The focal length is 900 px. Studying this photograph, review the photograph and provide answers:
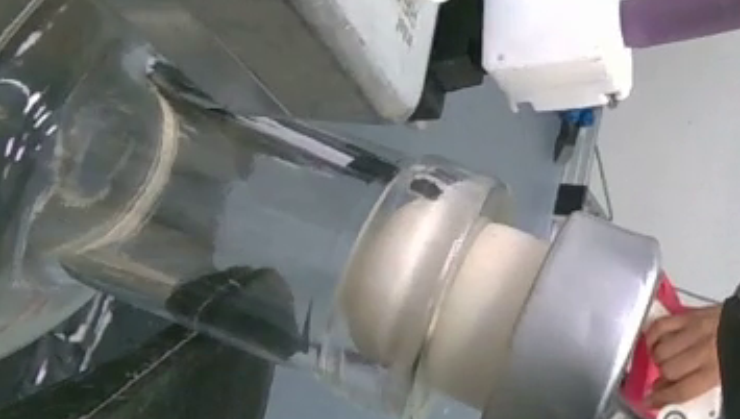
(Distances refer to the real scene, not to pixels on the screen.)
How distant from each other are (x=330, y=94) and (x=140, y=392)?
3.8 centimetres

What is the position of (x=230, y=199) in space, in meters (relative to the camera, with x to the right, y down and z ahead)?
(-0.016, -0.001, 0.113)

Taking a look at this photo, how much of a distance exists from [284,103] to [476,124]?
0.524 meters

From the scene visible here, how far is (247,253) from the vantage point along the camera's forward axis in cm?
11.2

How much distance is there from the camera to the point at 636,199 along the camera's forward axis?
2.530m

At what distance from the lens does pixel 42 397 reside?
10.7cm

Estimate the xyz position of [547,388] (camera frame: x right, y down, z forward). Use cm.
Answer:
(1.9, 1.9, 9.7)

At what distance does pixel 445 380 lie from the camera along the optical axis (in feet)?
0.343

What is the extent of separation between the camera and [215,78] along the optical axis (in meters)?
0.108

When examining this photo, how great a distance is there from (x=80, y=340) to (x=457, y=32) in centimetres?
26.7

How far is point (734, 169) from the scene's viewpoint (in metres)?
2.428

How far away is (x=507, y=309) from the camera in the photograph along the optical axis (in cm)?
10.1

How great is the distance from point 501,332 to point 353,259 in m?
0.019

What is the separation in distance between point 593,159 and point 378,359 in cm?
77.0

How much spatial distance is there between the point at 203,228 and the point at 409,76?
31 mm

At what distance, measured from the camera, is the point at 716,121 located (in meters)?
2.500

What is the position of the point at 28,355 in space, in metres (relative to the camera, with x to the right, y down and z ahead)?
(-0.113, 0.049, 0.336)

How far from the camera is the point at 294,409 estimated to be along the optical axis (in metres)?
0.483
